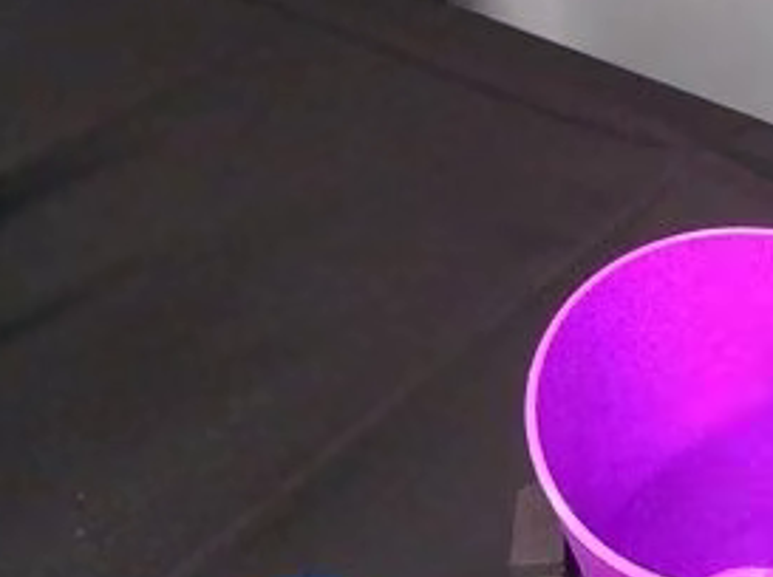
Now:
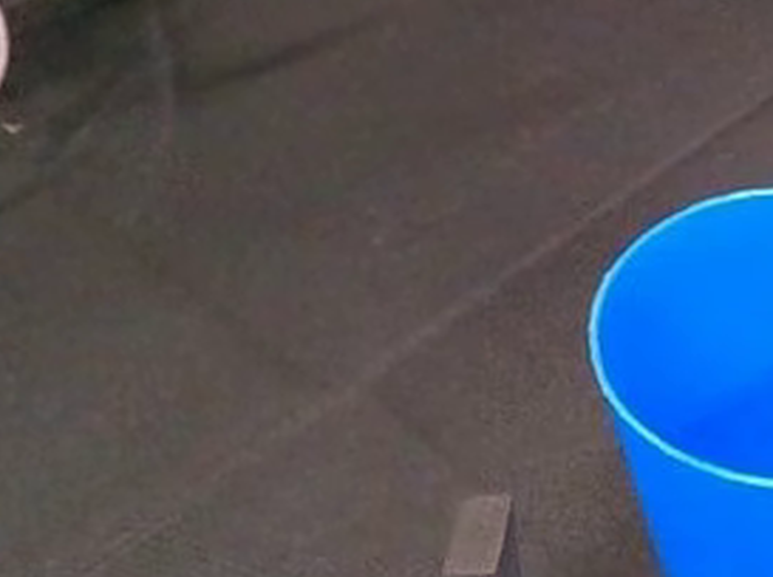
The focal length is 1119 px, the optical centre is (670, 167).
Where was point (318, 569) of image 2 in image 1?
out of view
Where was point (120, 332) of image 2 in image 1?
out of view
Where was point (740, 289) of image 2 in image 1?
out of view
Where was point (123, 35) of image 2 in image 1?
out of view
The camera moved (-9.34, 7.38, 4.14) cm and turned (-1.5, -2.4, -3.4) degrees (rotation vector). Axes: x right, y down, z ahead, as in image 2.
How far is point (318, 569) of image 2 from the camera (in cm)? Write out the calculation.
Match in image 1: out of view, so can't triangulate
Depth ≈ 23.2 cm
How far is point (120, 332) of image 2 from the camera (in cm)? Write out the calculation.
Match in image 1: out of view, so can't triangulate
Depth ≈ 29.2 cm
